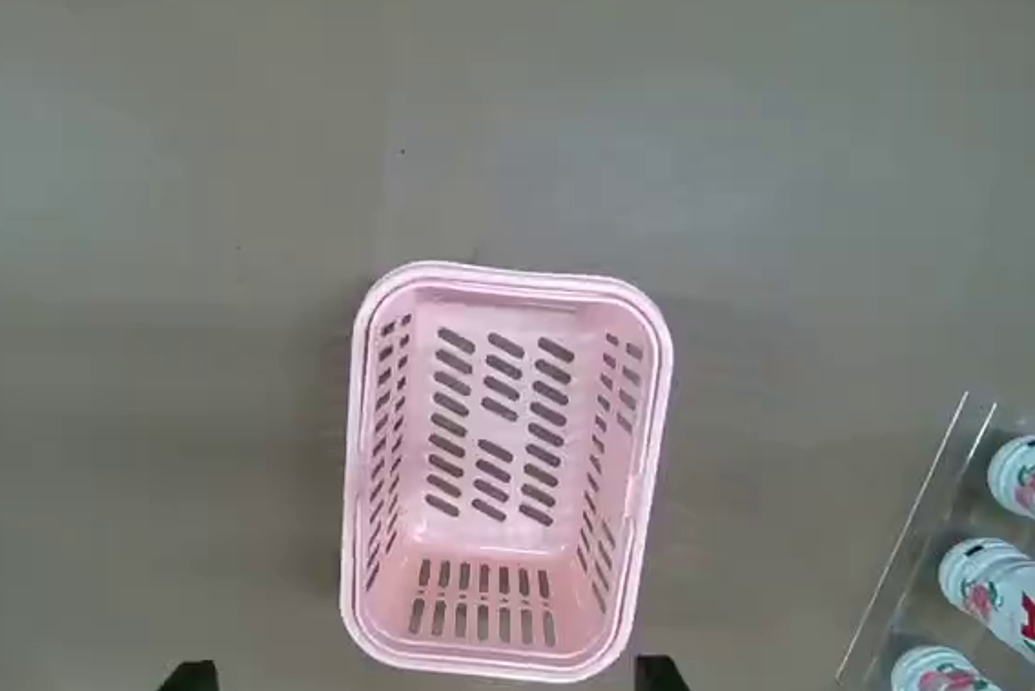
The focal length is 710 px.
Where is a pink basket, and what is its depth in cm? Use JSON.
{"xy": [509, 392], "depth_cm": 59.3}
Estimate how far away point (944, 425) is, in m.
0.588
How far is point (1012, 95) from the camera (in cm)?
52.9
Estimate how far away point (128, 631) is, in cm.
65.7
